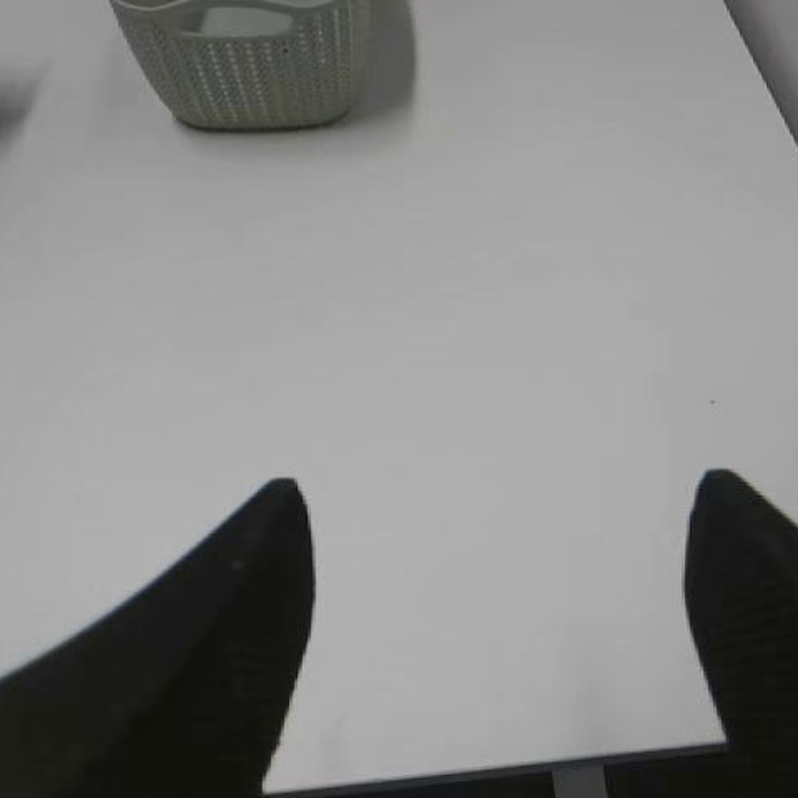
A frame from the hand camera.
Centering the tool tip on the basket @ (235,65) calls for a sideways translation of 15.0 cm to the left.
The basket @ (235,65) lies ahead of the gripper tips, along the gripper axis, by 41.5 cm.
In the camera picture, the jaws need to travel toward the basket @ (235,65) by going up.
